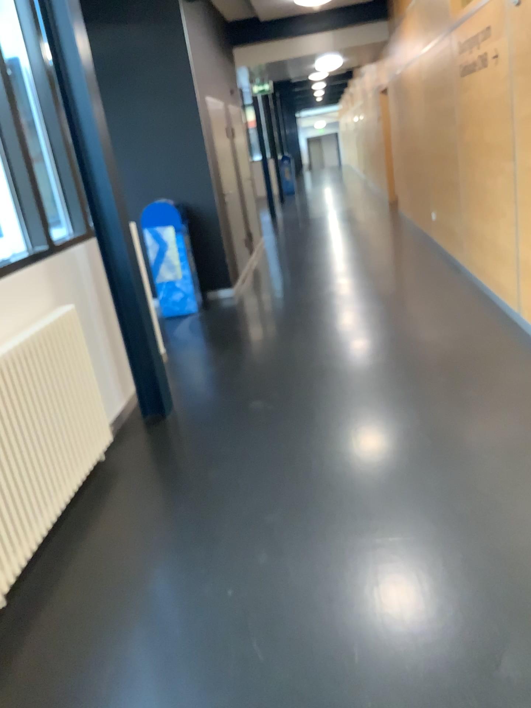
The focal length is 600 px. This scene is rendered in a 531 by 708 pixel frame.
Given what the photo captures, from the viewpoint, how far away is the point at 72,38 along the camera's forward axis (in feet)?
9.97

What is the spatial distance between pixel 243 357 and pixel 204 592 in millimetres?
2408

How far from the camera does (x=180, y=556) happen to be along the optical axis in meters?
2.28

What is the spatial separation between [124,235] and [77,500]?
1438mm

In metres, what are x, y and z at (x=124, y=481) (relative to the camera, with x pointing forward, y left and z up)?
(2.89, 0.68, -0.65)

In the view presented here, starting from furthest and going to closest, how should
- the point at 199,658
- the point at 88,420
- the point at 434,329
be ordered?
the point at 434,329
the point at 88,420
the point at 199,658

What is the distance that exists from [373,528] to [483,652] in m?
0.64

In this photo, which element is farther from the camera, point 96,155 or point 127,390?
point 127,390

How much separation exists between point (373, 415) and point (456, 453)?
0.58 metres

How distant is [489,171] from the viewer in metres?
4.18

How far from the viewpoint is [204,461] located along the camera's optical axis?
297cm

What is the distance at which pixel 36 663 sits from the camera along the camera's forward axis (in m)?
1.88

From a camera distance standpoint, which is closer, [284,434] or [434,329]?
[284,434]

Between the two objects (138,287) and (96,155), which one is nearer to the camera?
(96,155)

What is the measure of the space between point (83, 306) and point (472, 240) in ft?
10.2

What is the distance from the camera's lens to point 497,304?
178 inches

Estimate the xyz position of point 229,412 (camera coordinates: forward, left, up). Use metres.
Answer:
(3.49, 0.20, -0.38)

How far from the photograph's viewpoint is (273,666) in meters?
1.73

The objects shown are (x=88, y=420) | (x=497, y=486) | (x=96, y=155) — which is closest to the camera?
(x=497, y=486)

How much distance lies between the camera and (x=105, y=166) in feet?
10.3

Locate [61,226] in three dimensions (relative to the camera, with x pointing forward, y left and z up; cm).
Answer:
(342, 116, 68)

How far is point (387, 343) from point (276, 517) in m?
2.05

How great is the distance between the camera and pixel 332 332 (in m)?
4.57
